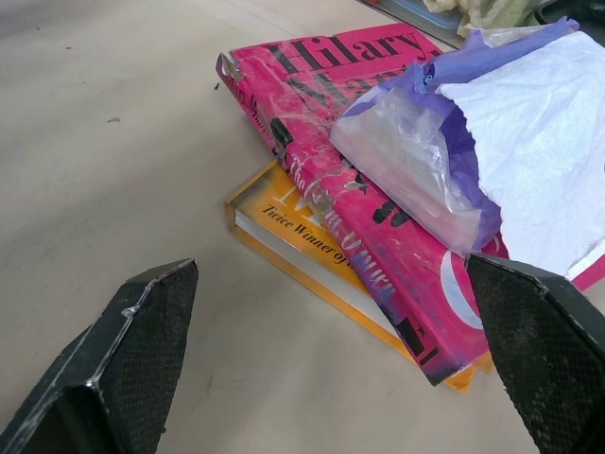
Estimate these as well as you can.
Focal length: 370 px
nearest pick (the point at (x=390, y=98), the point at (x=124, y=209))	the point at (x=390, y=98)
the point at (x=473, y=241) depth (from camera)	154mm
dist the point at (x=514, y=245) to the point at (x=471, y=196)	26mm
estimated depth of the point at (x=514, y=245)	150mm
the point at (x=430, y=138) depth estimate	153mm
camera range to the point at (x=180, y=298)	88mm
